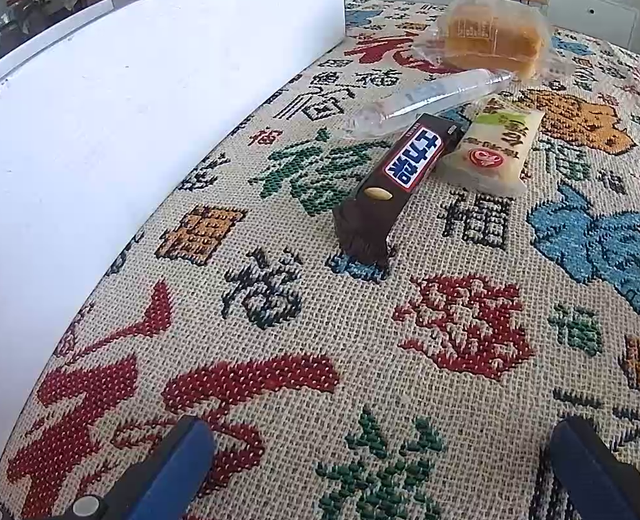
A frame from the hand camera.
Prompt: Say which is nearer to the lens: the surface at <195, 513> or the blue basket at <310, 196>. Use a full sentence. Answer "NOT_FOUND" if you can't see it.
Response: NOT_FOUND

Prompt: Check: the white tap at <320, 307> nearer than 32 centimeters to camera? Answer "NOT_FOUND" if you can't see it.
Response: NOT_FOUND

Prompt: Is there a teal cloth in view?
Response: no

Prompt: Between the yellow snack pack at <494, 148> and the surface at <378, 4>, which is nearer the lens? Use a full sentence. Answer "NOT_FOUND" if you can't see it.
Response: Comparing how far the surface at <378, 4> and the yellow snack pack at <494, 148> are from the camera, the nearer is the yellow snack pack at <494, 148>.

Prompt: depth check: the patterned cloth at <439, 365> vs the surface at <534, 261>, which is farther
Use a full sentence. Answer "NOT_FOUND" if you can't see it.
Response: Of the patterned cloth at <439, 365> and the surface at <534, 261>, the one with the larger depth is the surface at <534, 261>.

